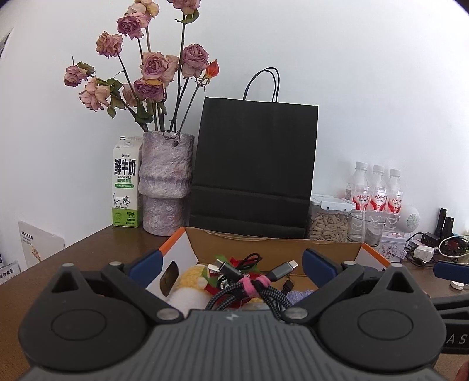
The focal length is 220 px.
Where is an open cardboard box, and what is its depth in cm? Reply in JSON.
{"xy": [273, 249], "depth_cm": 35.6}
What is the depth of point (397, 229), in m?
0.50
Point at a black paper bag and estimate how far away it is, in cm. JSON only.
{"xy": [255, 164], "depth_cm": 45.1}
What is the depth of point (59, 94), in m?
0.58
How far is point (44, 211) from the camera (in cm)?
66.4
